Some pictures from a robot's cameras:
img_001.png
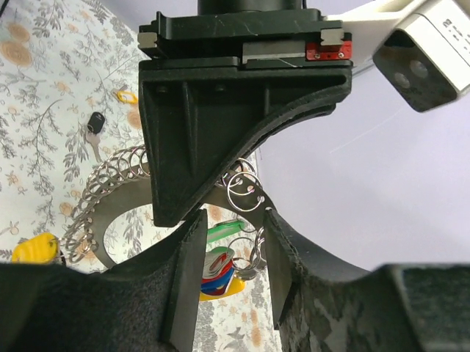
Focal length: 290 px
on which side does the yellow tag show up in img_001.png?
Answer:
left
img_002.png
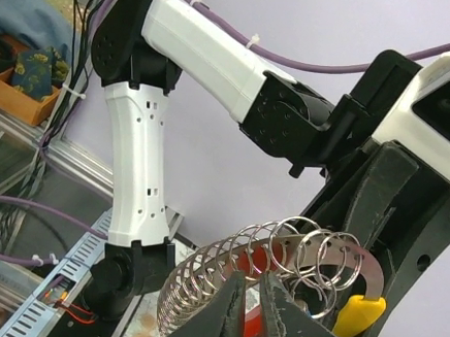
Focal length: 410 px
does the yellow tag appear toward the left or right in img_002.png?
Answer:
right
